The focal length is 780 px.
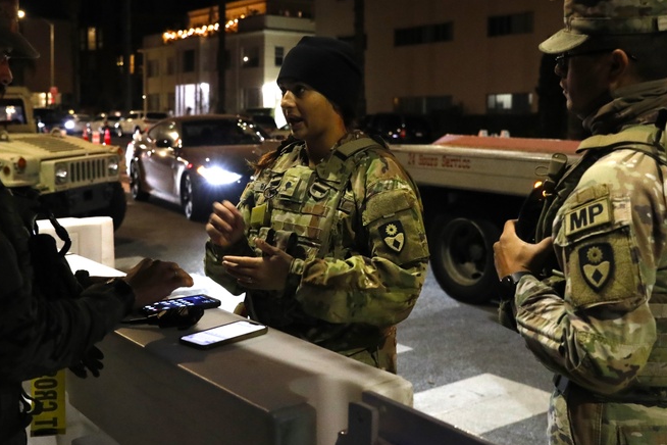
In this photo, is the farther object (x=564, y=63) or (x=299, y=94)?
(x=299, y=94)

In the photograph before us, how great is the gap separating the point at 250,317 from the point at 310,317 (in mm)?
348

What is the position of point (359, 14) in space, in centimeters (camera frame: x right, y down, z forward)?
(90, -721, 2678)

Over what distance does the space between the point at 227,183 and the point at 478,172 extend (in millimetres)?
5222

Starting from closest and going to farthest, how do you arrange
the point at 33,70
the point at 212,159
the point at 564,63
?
the point at 564,63, the point at 33,70, the point at 212,159

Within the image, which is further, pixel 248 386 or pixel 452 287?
pixel 452 287

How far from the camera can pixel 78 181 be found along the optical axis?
9.54 metres

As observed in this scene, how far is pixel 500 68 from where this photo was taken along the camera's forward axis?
3366cm

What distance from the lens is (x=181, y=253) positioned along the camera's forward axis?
955 cm

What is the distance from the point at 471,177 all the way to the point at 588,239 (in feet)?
17.7

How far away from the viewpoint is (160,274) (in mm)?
1972

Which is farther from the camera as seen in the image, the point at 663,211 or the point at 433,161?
the point at 433,161

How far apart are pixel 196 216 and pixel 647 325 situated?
1061cm

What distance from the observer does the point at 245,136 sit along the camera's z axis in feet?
42.7

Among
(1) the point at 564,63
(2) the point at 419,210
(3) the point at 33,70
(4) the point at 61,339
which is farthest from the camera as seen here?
(3) the point at 33,70

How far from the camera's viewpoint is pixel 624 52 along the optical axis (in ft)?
6.20

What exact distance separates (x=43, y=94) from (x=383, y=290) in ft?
163

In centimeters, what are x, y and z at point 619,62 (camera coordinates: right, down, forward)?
(69, -39, 191)

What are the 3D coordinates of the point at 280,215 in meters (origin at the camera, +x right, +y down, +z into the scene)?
(-0.19, -0.02, 2.74)

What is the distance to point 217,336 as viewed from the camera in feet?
6.68

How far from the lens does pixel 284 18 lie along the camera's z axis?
51.2 m

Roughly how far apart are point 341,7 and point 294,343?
41140mm

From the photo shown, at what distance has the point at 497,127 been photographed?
33.2m
